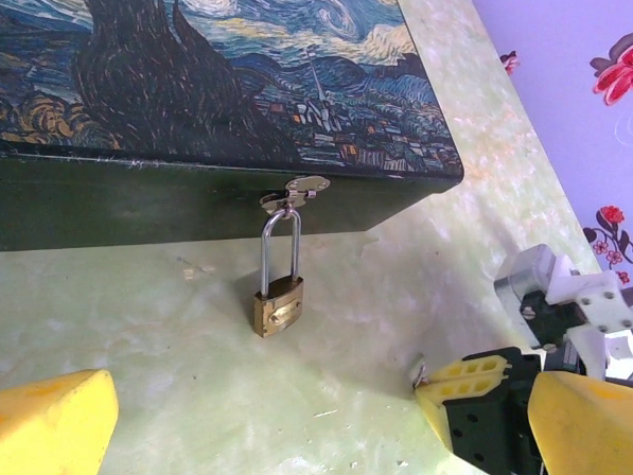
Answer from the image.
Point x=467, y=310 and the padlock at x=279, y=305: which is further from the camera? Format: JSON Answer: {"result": "point x=467, y=310"}
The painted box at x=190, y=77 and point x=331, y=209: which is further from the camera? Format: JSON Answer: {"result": "point x=331, y=209"}
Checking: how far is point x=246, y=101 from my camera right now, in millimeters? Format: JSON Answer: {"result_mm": 172}
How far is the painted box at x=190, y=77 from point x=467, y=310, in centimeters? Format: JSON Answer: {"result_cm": 28.8}
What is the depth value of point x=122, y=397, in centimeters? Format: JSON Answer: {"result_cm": 18.2}
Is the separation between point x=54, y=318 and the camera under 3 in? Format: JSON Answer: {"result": false}
